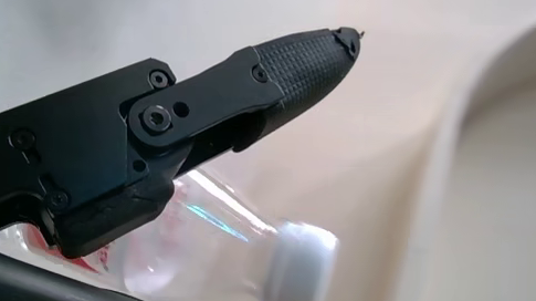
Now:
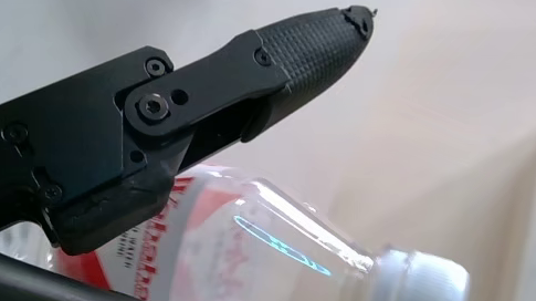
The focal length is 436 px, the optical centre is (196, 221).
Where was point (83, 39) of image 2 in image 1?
[38, 24]
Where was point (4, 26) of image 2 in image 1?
out of view
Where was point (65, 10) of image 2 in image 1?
out of view
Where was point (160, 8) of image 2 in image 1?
out of view
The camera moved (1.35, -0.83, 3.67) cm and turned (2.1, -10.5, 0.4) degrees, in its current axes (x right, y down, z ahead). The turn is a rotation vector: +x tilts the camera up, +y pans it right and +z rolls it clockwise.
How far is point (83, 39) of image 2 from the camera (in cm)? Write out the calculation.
In image 1: (38, 24)
Lens distortion: small
Corrected for the turn = (38, 24) rotated by (-2.1, 10.5, -0.4) degrees = (124, 52)
Parallax in x = 124 − 83 = 41 px
Pixels from centre = 124 − 196 = -72 px
Depth = (focal length × move right − pixels from centre × move ahead) ÷ parallax = (436 × 1.35 − (-72) × 3.67) ÷ 41 = (588.6 − (-264.24)) ÷ 41 = 852.84 ÷ 41 = 20.8 cm
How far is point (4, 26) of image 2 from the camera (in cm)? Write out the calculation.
In image 1: out of view, so can't triangulate
Estimated depth ≈ 17.7 cm
